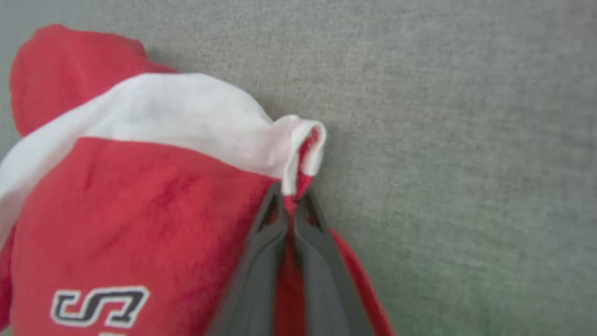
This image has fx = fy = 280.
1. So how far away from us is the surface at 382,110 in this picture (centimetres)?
9.6 cm.
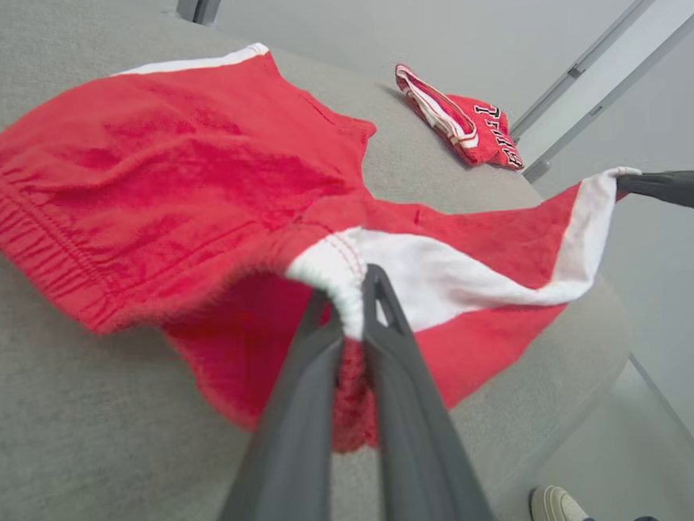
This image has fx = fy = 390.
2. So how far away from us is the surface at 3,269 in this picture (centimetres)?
16.7 cm.
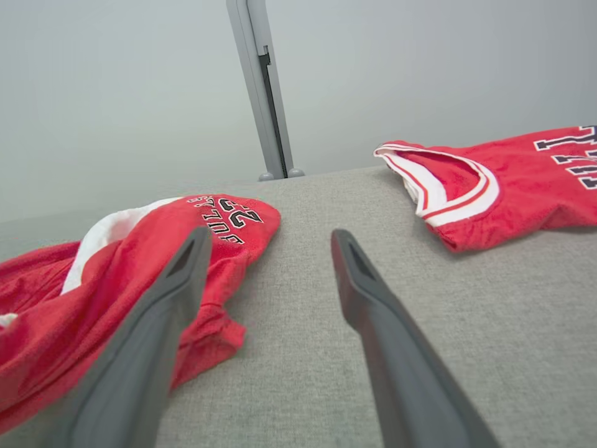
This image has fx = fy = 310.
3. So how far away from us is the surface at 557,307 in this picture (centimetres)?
19.4 cm.
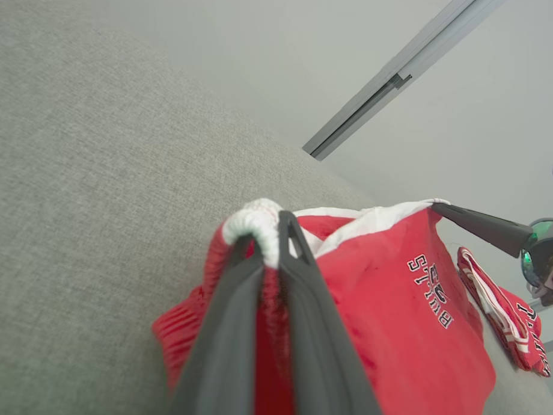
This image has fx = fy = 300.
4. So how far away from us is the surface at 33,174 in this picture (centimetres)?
13.1 cm.
